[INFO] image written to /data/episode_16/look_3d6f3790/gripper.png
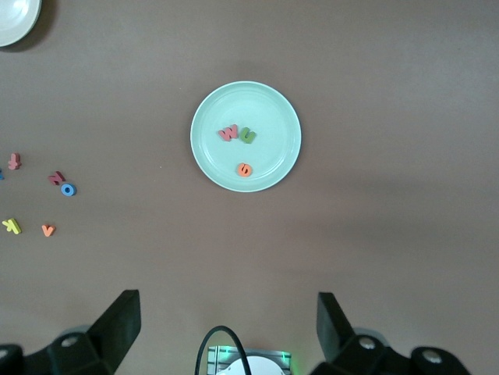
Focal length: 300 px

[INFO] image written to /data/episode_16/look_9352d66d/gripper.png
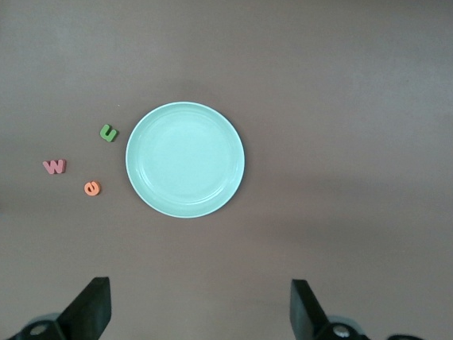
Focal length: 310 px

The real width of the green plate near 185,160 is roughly 19.9 centimeters.
